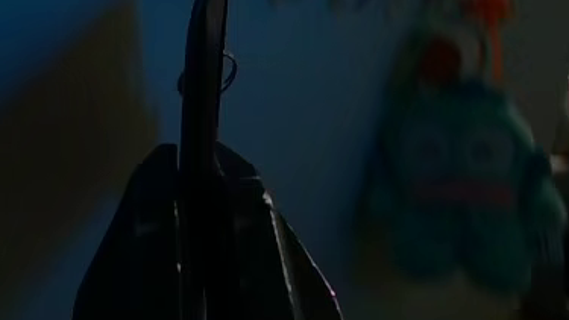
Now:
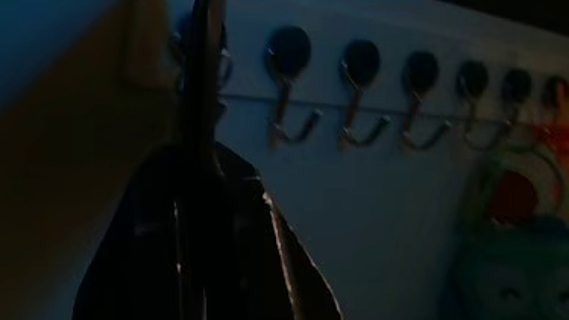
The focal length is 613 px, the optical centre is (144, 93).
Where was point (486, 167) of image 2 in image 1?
[415, 33]
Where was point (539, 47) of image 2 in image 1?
out of view
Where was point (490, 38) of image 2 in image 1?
out of view
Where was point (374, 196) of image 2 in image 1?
[304, 53]
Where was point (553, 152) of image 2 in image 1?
[480, 22]
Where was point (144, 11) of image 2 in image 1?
out of view
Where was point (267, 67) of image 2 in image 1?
out of view
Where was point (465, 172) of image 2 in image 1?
[394, 36]
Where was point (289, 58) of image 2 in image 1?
out of view
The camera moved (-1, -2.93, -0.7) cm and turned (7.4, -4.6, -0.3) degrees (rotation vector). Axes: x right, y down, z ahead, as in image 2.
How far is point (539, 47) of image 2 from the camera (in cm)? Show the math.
In image 1: out of view, so can't triangulate
Estimated depth ≈ 34.1 cm
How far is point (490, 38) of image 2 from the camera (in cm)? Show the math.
In image 1: out of view, so can't triangulate
Estimated depth ≈ 31.5 cm
